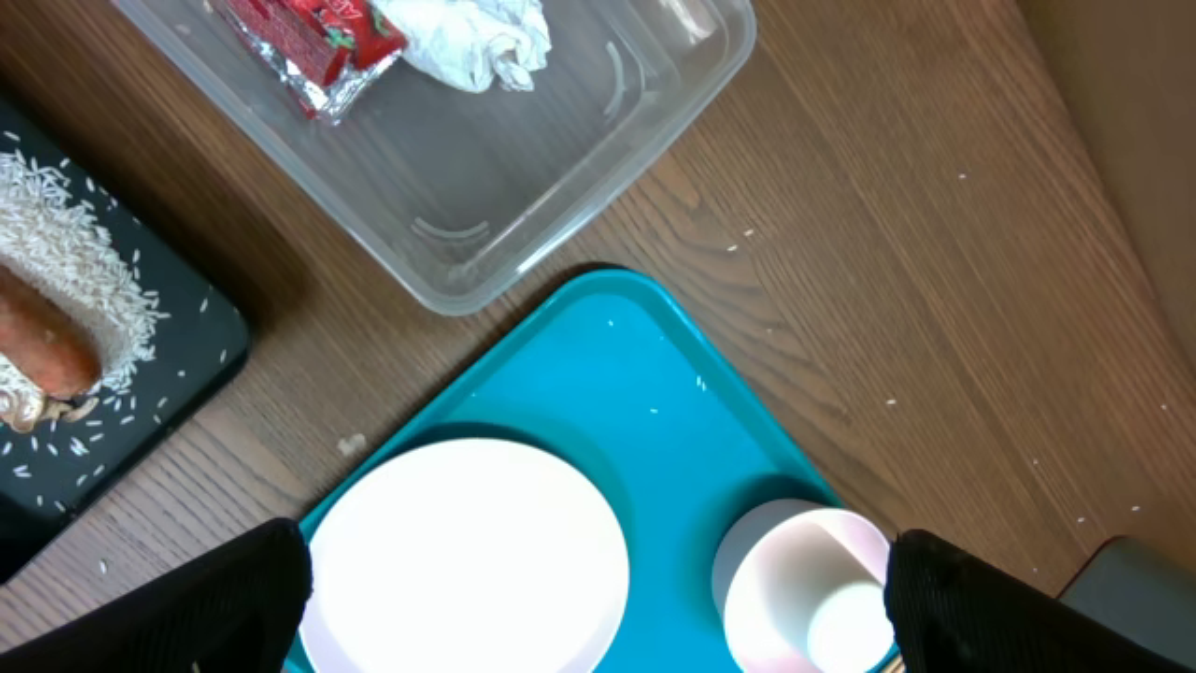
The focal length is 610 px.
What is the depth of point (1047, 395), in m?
0.455
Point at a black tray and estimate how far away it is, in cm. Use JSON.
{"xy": [200, 339], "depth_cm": 29.9}
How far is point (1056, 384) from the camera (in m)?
0.455
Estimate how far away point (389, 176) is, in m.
0.318
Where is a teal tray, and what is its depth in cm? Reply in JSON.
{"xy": [608, 386], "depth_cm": 36.6}
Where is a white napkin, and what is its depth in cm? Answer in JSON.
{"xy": [479, 38], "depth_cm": 27.8}
